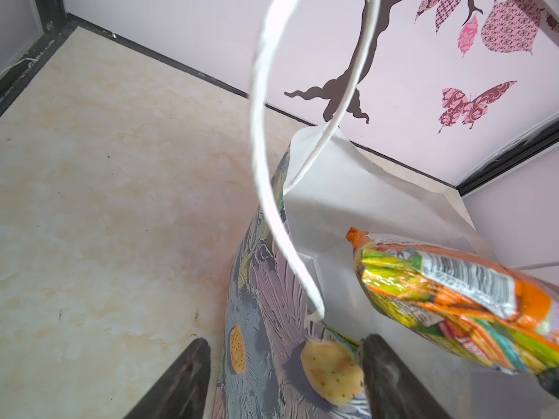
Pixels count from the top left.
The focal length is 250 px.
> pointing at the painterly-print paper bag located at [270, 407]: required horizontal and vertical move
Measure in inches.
left: 0.3 and down: 1.9
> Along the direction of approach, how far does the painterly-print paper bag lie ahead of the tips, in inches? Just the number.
0.3
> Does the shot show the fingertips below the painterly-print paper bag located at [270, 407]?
no
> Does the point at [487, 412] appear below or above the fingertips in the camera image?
below
